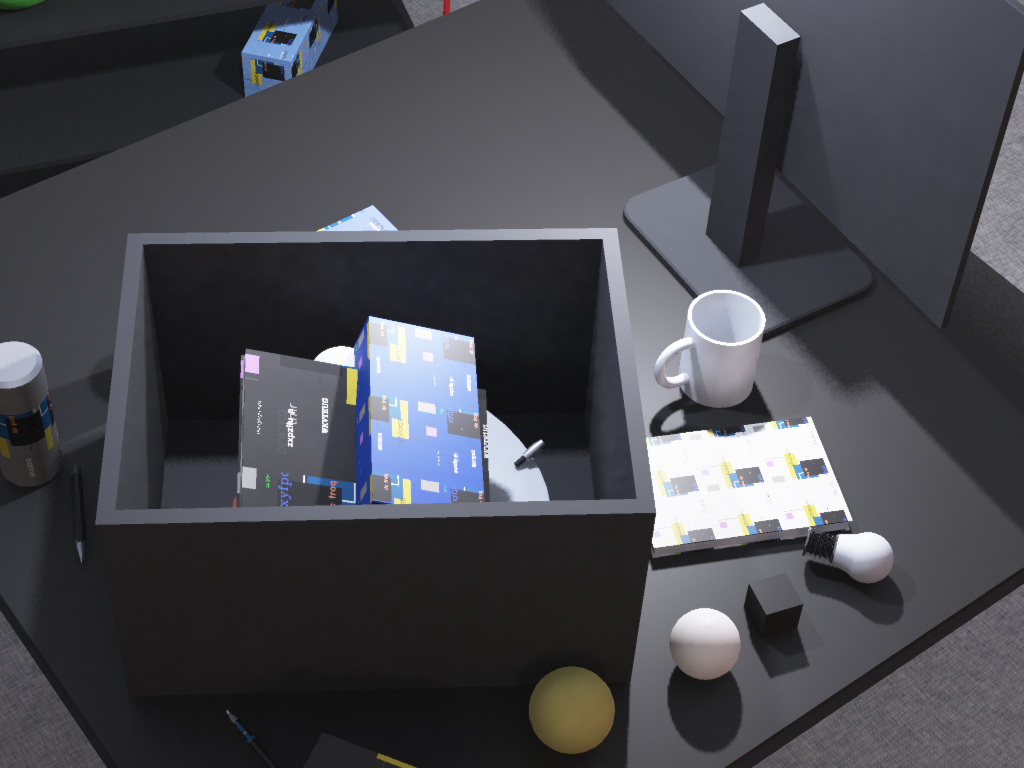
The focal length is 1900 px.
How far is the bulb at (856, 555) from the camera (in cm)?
156.2
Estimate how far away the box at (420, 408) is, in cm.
148.3
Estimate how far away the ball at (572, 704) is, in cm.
143.6
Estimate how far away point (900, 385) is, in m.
1.77
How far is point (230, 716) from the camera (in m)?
1.49
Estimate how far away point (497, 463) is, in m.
1.61
